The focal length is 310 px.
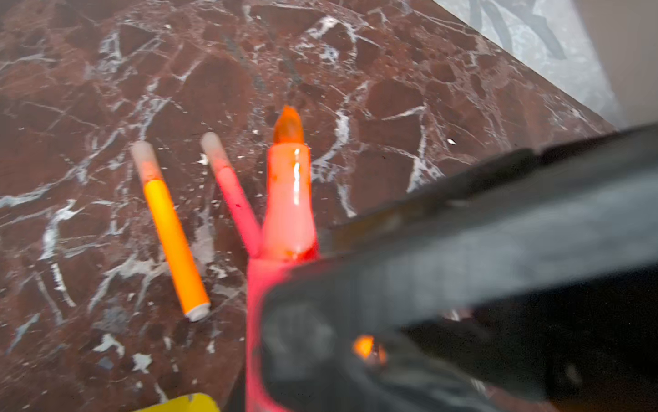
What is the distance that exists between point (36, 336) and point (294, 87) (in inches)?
10.76

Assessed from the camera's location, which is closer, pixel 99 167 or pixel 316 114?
pixel 99 167

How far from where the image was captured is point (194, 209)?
0.746 feet

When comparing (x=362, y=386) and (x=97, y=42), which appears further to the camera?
(x=97, y=42)

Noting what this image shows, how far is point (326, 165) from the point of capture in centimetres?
27.7

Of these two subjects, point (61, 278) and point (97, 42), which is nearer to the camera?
point (61, 278)

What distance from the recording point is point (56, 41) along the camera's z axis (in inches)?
10.07

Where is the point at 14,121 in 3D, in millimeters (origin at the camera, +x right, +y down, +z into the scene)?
(-256, -64, 214)

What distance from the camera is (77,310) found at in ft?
0.587

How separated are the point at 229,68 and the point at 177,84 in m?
0.056

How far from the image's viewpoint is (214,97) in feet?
0.907

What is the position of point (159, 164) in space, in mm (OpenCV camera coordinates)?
(-140, -32, 234)

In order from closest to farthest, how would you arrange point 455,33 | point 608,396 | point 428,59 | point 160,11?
1. point 608,396
2. point 160,11
3. point 428,59
4. point 455,33

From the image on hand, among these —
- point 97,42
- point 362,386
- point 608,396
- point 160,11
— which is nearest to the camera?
point 362,386

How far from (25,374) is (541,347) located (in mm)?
247

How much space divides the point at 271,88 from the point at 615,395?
0.294 m

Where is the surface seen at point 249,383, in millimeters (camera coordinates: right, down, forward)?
(-16, 32, 61)

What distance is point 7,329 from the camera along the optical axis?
16.4 centimetres

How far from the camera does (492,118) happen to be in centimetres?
36.4

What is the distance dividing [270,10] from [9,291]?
13.87 inches

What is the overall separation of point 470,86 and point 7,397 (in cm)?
47.2

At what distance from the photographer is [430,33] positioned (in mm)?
412

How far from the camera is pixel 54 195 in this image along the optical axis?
20.1 cm
